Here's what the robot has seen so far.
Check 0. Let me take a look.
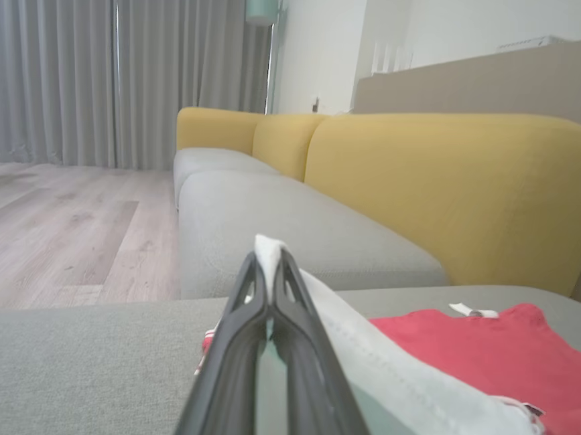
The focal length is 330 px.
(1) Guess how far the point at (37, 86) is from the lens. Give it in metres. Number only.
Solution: 2.88
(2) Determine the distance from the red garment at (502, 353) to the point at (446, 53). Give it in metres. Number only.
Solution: 1.65
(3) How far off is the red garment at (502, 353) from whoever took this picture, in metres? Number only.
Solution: 0.34
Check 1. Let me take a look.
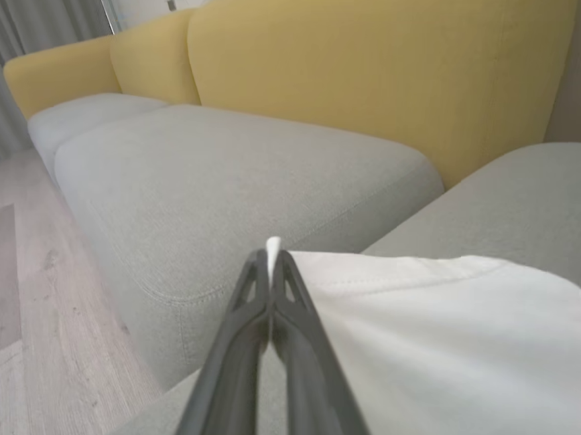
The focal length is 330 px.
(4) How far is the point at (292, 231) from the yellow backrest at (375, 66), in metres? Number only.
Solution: 0.42
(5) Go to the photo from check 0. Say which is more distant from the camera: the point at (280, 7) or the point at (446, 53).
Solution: point at (280, 7)
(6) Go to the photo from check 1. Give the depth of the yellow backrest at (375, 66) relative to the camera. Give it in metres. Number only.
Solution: 0.67
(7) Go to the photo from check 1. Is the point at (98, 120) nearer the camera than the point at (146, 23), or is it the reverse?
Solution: point at (98, 120)
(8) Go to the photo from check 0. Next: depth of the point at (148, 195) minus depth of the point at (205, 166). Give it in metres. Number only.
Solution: 0.71
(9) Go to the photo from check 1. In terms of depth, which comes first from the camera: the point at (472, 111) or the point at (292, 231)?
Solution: point at (292, 231)
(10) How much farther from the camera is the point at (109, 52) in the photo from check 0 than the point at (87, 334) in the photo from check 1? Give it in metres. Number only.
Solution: 2.22
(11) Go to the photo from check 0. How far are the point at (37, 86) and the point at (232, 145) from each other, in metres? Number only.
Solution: 1.97
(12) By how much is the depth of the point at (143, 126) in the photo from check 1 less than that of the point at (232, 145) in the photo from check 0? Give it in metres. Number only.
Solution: 1.73
